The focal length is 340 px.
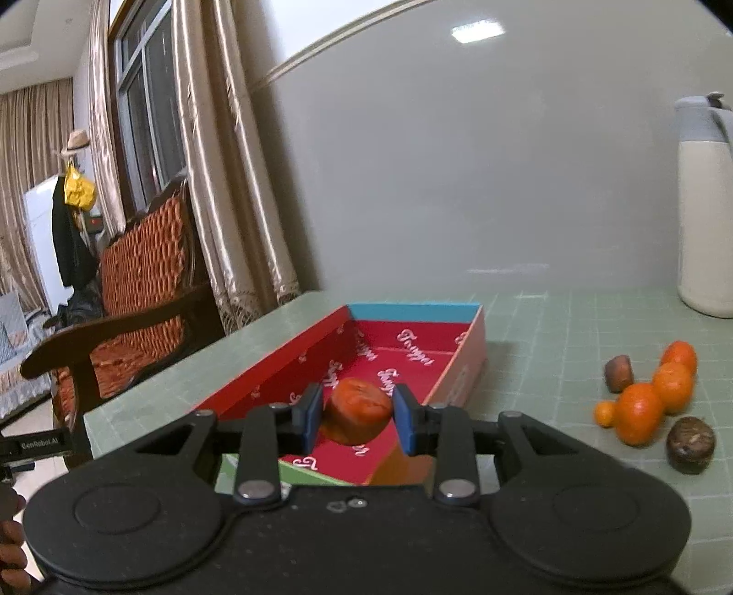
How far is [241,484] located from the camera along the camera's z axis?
0.057 meters

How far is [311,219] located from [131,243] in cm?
98.7

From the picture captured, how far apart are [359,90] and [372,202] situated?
0.754 ft

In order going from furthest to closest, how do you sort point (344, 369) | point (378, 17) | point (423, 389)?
point (378, 17)
point (344, 369)
point (423, 389)

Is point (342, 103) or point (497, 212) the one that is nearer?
point (497, 212)

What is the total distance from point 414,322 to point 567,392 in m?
0.180

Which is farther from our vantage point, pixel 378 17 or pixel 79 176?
pixel 79 176

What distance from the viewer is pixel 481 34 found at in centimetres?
38.6

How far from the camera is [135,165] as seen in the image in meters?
1.578

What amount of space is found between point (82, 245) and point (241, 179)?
6.092 ft

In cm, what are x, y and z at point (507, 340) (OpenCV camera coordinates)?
(17.0, 3.3, 36.0)

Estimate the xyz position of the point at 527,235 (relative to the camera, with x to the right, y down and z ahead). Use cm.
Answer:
(27.2, -12.0, 48.8)

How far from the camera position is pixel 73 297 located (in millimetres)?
1618

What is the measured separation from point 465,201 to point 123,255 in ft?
4.874

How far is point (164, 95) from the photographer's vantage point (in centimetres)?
120.2

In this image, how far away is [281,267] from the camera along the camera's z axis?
765mm

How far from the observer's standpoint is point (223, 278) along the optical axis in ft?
2.483

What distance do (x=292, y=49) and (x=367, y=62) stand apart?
0.237 meters

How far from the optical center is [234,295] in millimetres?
747

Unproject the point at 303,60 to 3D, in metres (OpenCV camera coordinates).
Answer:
(-0.118, -0.549, 0.594)

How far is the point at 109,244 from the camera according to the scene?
65.62 inches

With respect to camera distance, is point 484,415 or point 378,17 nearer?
point 484,415

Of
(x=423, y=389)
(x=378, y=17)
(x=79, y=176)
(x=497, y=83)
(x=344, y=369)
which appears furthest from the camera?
(x=79, y=176)
